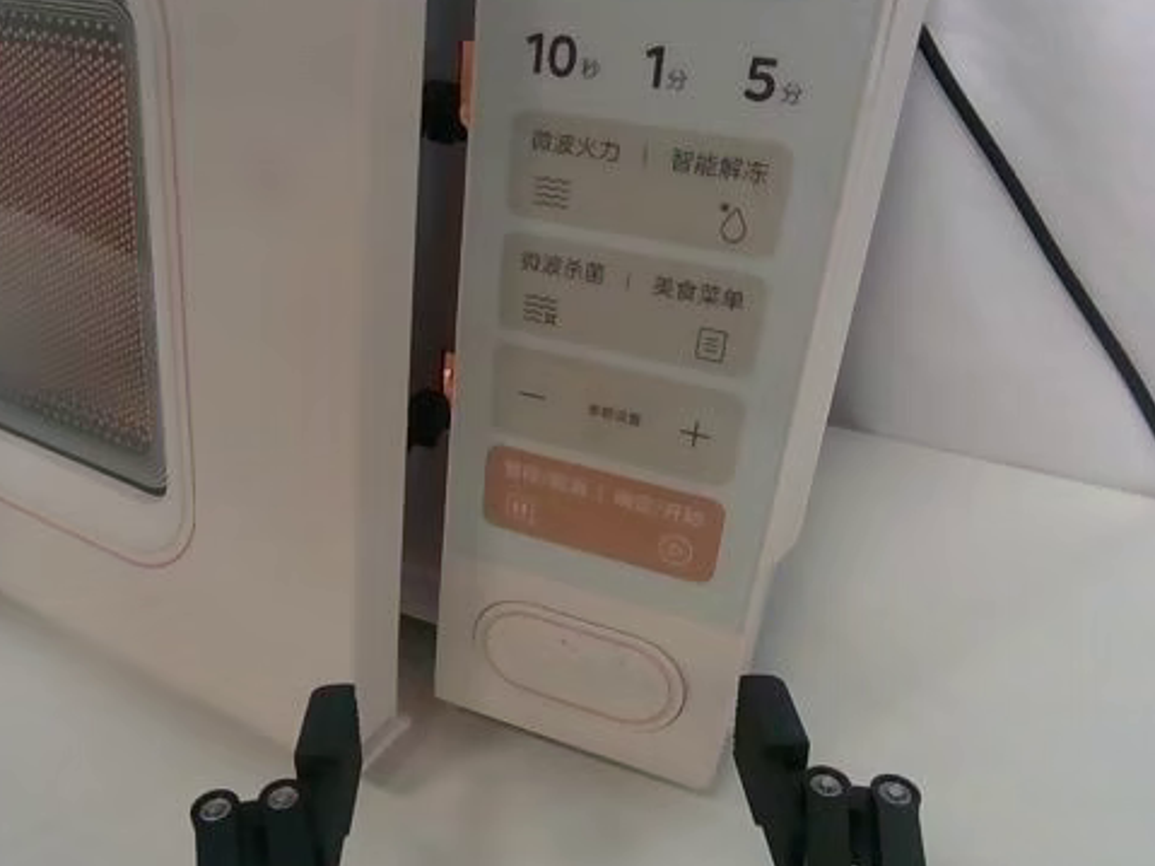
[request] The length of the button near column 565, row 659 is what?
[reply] That's around 5.8 cm.
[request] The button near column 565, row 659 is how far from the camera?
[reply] It's 25.2 cm away.
